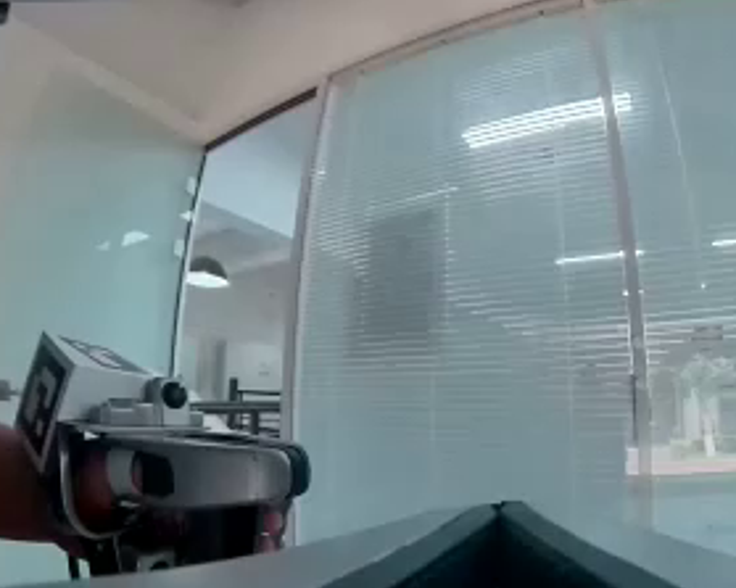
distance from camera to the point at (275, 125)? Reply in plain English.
It's about 183 centimeters away.

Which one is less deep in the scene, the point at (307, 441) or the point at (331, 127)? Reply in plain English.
Looks like the point at (307, 441).

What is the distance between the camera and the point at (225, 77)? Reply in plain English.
Around 211 centimeters.

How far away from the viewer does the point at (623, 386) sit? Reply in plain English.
73 centimeters from the camera.

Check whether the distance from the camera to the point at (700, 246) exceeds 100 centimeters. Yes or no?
No

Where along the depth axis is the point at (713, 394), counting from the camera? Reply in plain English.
It's roughly 60 centimeters from the lens.

